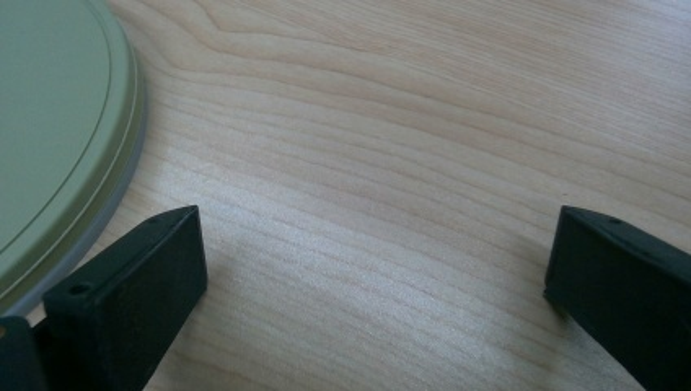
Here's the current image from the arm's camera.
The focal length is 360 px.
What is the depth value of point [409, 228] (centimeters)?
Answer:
10.5 cm
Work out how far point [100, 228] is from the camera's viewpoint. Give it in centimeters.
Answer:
10.4 cm
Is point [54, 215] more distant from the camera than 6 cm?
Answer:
yes
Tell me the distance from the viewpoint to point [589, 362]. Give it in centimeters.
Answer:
8.9 cm
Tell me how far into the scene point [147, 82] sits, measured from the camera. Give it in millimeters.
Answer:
130 mm
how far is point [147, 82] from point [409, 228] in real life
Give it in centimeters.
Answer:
10.9 cm
